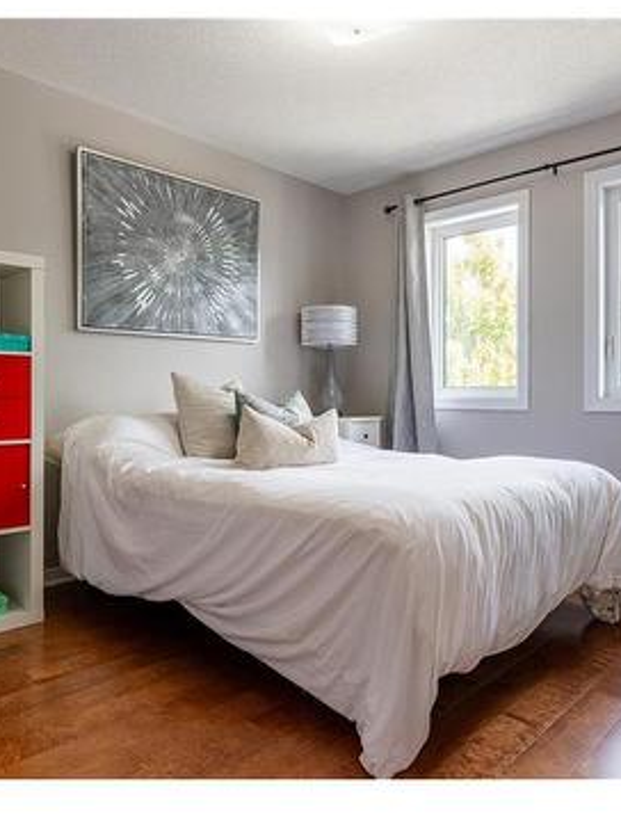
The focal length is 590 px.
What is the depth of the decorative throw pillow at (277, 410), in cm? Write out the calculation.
Opposite edges: (236, 406), (313, 417)
Physical span ≈ 36.7 cm
Span in the image = √((313 − 236)² + (417 − 406)²) = 78 px
Distance from the camera = focal length × physical span ÷ span in the image = 590 × 36.7 ÷ 78 = 277.6 cm
